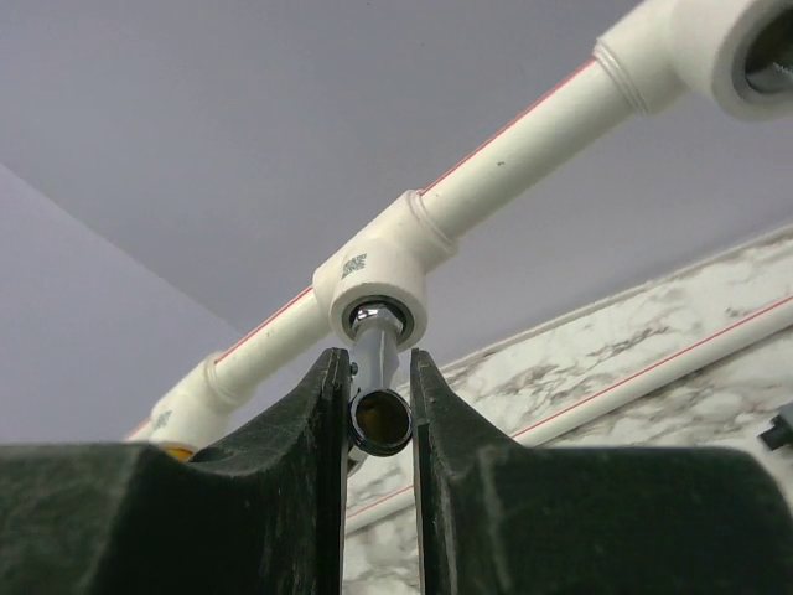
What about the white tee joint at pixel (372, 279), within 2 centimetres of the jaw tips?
no
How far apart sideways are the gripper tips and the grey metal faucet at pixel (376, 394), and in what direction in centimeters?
0.1 centimetres to the left or so.
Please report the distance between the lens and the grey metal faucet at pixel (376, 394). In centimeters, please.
Looks like 13.8 centimetres.
